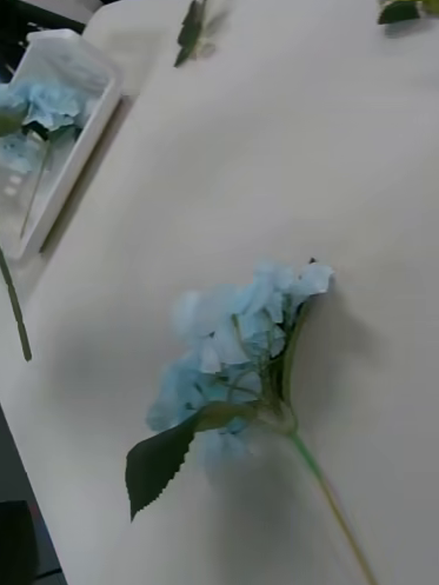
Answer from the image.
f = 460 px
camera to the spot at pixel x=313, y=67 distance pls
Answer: The spot at pixel x=313, y=67 is at a depth of 17 inches.
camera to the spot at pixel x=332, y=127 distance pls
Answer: The spot at pixel x=332, y=127 is at a depth of 16 inches.
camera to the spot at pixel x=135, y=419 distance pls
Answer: The spot at pixel x=135, y=419 is at a depth of 18 inches.
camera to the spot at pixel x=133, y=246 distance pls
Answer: The spot at pixel x=133, y=246 is at a depth of 23 inches.
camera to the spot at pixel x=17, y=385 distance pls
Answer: The spot at pixel x=17, y=385 is at a depth of 27 inches.
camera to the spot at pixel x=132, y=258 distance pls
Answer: The spot at pixel x=132, y=258 is at a depth of 22 inches.
